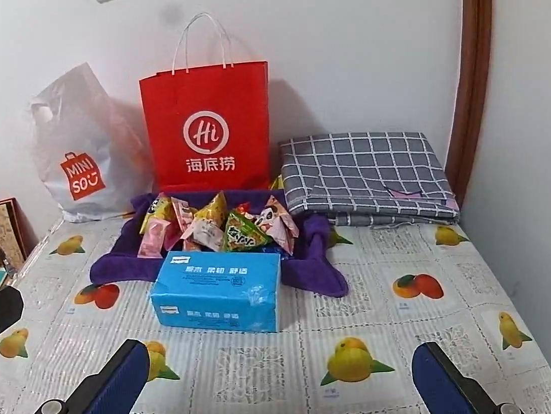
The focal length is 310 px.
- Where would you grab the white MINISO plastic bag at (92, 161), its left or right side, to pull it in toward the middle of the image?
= right
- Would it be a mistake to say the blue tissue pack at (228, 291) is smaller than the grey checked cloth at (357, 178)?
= no
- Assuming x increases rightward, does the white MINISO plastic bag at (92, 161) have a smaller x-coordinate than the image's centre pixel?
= yes
